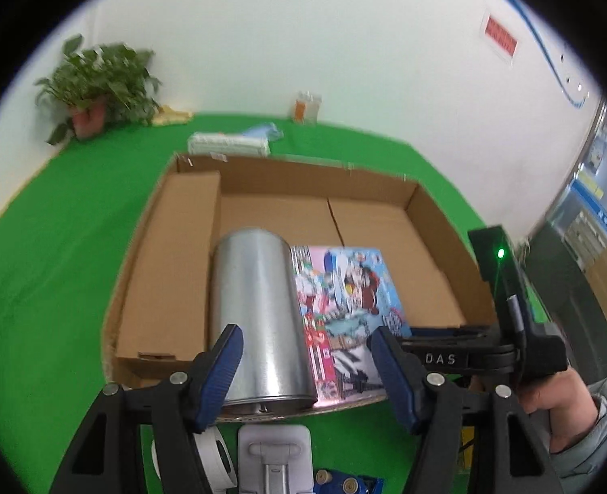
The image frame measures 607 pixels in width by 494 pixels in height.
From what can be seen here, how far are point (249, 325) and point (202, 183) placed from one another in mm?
214

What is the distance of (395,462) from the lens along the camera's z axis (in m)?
0.174

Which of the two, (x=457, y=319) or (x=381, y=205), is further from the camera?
(x=381, y=205)

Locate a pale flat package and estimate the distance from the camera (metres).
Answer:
[228,144], 0.490 metres

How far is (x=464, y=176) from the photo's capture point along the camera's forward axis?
3.357 feet

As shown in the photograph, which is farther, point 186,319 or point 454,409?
point 186,319

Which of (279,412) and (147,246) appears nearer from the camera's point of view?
(279,412)

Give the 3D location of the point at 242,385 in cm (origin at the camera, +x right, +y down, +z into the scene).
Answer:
(-4.2, 9.3, 14.6)

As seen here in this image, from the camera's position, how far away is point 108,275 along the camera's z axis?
0.251 m

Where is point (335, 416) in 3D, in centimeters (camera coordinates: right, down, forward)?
(3.2, 17.0, 20.6)

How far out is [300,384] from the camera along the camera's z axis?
0.526ft

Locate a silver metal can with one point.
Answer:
[256, 314]

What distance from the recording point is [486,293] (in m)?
0.268

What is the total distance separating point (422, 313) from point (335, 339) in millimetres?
150

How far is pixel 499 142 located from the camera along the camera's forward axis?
2.799ft

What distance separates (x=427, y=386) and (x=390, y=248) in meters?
0.326

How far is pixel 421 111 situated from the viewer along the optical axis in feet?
2.594

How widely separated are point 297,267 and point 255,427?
0.172m

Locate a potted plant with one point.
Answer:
(96,87)

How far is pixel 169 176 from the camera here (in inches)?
12.13

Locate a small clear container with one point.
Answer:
[306, 106]
